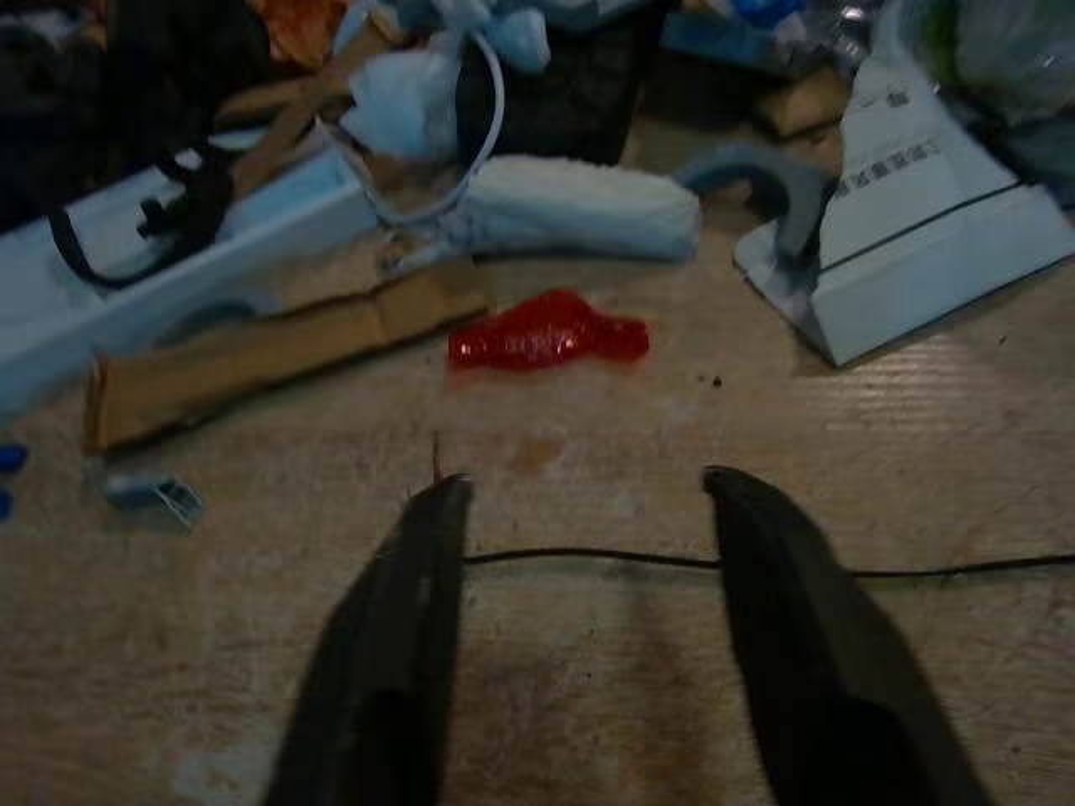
est. length of the red scrap: 2.4 inches.
the cardboard strip depth (from camera): 8.7 inches.
point-to-point distance the white folded carton–the red scrap: 4.1 inches.
